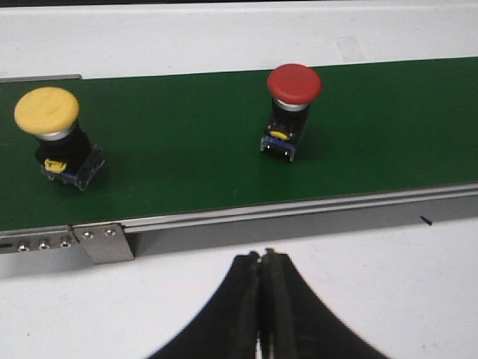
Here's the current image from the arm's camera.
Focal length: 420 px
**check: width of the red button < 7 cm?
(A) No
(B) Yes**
(B)

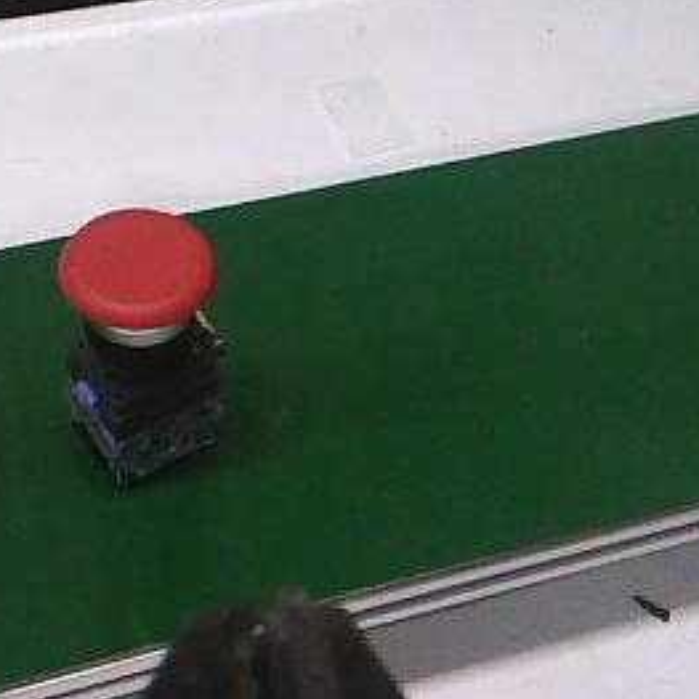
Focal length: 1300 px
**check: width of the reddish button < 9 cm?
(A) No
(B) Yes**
(B)

